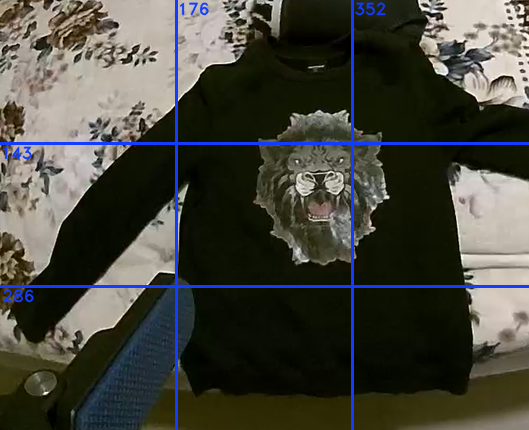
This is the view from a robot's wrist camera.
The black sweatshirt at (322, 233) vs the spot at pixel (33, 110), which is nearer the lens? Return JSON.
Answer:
{"estimate": "black sweatshirt at (322, 233)"}
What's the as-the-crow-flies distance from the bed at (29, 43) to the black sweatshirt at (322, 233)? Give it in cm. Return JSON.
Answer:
{"estimate_cm": 82.8}
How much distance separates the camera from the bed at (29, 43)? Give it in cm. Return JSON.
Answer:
{"estimate_cm": 101.0}
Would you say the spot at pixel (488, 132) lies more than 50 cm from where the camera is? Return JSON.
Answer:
{"estimate": true}
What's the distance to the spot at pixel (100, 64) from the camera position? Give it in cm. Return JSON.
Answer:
{"estimate_cm": 93.0}
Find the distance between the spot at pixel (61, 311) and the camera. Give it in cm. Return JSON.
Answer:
{"estimate_cm": 76.0}
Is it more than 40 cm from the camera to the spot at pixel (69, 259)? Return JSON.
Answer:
{"estimate": true}
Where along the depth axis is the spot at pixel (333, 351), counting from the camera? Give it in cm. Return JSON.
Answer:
{"estimate_cm": 64.0}
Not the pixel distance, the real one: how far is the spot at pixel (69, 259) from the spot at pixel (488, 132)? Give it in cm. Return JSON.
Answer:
{"estimate_cm": 70.4}
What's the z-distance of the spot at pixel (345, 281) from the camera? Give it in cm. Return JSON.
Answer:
{"estimate_cm": 66.5}
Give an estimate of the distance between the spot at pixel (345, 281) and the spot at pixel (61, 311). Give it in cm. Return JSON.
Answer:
{"estimate_cm": 47.0}
